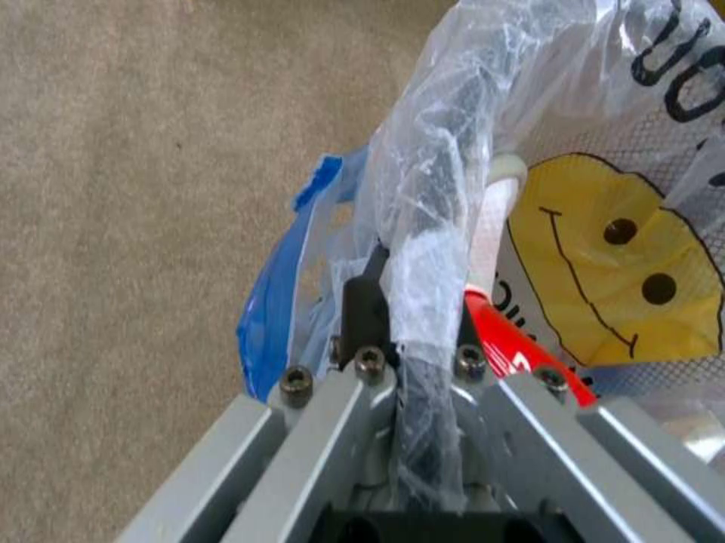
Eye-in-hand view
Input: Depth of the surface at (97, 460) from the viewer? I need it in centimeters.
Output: I'd estimate 33.5 cm.
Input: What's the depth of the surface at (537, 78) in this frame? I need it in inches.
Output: The surface at (537, 78) sits about 5.8 in away.
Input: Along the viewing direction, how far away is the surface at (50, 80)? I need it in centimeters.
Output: The surface at (50, 80) sits about 43.4 cm away.
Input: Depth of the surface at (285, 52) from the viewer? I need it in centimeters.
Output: Maybe 58.5 cm.
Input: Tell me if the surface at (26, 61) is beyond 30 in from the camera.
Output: No
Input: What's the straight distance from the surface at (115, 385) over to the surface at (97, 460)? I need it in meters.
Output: Best guess: 0.053 m.
